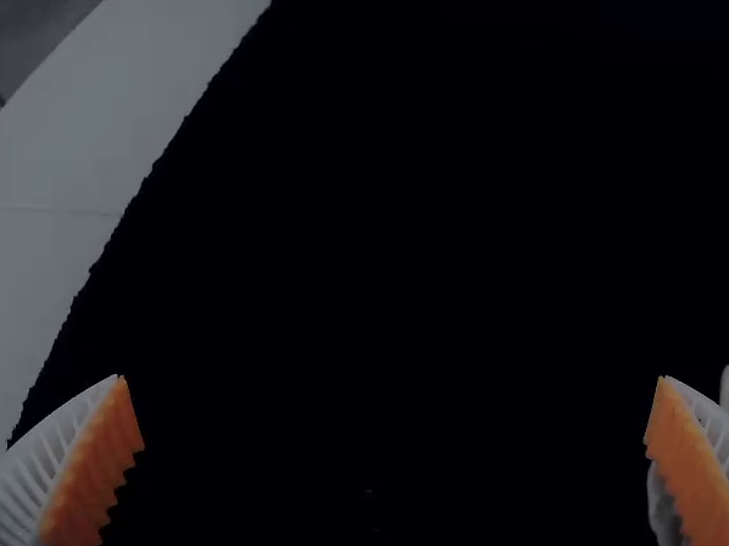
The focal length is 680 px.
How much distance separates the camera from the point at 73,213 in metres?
0.346

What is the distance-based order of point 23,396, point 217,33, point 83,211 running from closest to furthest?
point 23,396 < point 83,211 < point 217,33

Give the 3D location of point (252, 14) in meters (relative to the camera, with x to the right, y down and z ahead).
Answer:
(-0.089, -0.203, 0.483)

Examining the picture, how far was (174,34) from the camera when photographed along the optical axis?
1.559 feet

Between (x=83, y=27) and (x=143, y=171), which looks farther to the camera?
(x=83, y=27)

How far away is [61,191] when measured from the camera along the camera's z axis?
360mm

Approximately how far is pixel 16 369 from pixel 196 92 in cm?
22.0

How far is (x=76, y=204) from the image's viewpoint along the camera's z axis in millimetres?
351

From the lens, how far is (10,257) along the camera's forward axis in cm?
32.9

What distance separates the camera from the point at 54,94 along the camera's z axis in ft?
1.440

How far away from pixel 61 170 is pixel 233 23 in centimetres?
18.4

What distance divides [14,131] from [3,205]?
0.289 ft

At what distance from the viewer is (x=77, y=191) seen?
35.8 centimetres

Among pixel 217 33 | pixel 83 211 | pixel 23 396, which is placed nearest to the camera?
pixel 23 396

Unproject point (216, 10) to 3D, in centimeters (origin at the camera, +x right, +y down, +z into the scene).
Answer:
(-12.3, -21.4, 49.5)

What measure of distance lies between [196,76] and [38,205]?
0.142 metres

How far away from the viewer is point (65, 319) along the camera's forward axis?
0.277 m

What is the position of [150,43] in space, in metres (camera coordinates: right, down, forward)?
(-0.169, -0.180, 0.470)

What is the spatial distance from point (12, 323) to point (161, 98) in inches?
7.38

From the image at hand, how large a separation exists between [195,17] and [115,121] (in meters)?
0.142

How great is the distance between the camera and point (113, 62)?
45.7cm

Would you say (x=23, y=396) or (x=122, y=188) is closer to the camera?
(x=23, y=396)

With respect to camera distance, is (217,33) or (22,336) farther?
(217,33)
